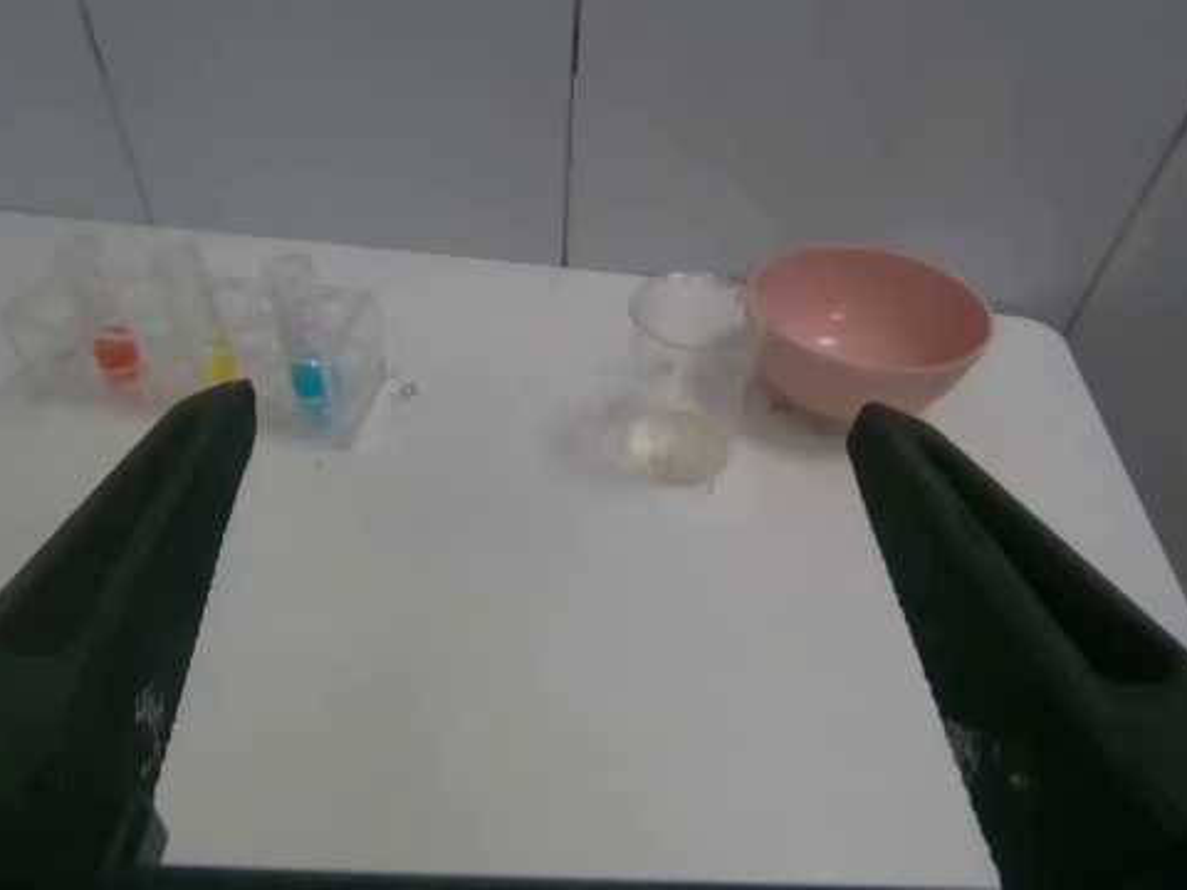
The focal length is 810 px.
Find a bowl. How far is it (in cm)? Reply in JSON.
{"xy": [866, 322], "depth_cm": 55.7}
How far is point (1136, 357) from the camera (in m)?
0.591
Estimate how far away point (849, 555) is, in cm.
45.9
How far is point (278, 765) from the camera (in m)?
0.381
